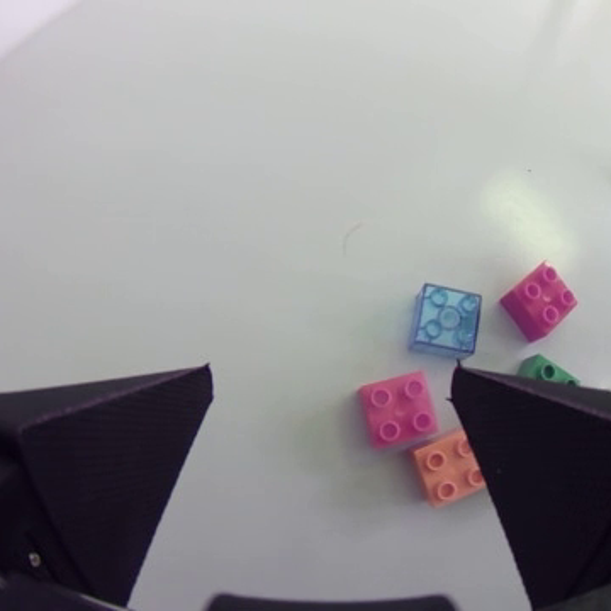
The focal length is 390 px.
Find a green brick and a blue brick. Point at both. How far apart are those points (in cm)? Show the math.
Green brick: at (547, 367), depth ~ 16.8 cm
Blue brick: at (448, 318), depth ~ 18.3 cm
Difference in the image plane ~ 5.7 cm
Depth difference = 18.3 - 16.8 = 1.5 cm
Straight-line distance = sqrt(difference in the image plane**2 + depth difference**2) = sqrt(5.7**2 + 1.5**2) = 5.9 cm
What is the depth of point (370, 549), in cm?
16.0
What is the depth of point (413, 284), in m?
0.21
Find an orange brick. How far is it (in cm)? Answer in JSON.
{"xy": [448, 467], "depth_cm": 15.6}
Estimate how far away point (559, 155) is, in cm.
23.7
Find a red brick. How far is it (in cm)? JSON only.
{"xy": [399, 409], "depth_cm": 16.7}
